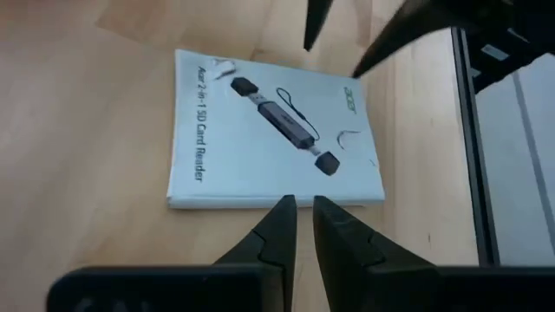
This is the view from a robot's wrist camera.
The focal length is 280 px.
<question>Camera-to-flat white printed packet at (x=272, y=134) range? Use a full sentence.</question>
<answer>The photo places the flat white printed packet at (x=272, y=134) at a depth of 151 millimeters.</answer>
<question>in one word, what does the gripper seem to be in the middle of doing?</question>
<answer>grasping</answer>
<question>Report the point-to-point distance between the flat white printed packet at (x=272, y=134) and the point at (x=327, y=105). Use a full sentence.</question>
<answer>The 3D distance between the flat white printed packet at (x=272, y=134) and the point at (x=327, y=105) comes to 45 millimeters.</answer>
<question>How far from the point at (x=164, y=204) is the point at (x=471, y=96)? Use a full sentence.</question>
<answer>The direct distance between the point at (x=471, y=96) and the point at (x=164, y=204) works out to 259 millimeters.</answer>
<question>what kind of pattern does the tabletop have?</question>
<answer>light wood grain</answer>
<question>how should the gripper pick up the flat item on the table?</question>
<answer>close the jaws on its opposite edges and lift gently so it doesn't get crushed.</answer>
